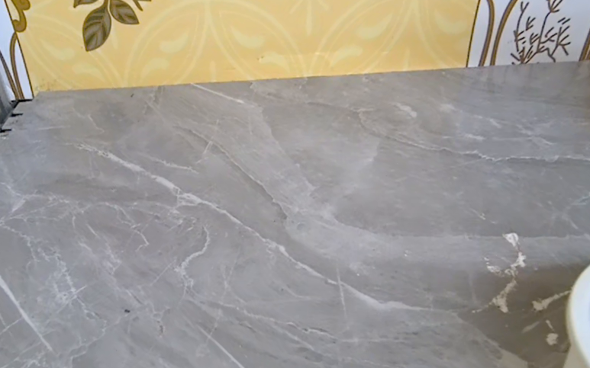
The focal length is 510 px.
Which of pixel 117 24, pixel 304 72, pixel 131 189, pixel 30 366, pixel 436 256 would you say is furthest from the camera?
pixel 304 72

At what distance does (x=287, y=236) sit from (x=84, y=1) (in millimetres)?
296

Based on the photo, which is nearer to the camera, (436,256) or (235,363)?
(235,363)

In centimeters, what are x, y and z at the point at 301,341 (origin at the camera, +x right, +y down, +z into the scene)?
(0.2, 7.5, 25.3)

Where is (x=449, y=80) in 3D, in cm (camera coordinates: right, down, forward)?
(12.7, -8.0, 47.9)

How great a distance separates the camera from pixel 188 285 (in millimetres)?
282

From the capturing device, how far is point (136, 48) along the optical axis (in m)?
0.481

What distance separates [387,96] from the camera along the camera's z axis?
45.8 cm

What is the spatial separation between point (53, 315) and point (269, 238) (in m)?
0.134

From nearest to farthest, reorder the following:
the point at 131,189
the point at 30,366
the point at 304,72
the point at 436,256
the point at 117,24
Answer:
the point at 30,366 → the point at 436,256 → the point at 131,189 → the point at 117,24 → the point at 304,72

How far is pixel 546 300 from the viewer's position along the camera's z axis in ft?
0.918

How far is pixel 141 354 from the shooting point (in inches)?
9.60

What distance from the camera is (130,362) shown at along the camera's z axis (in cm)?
23.9

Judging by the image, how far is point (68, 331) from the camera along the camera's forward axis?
0.254 m

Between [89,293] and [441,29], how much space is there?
0.382m

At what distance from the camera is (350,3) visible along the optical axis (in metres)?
0.483

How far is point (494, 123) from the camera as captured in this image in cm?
41.9

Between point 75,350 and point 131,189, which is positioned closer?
point 75,350

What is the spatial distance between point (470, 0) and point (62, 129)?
0.370 m

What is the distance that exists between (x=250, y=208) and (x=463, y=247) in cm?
12.9

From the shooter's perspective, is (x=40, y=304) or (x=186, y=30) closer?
(x=40, y=304)

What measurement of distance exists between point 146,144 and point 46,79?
0.564 feet

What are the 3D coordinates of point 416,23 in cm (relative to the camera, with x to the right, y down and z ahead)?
(10.2, -13.1, 49.9)
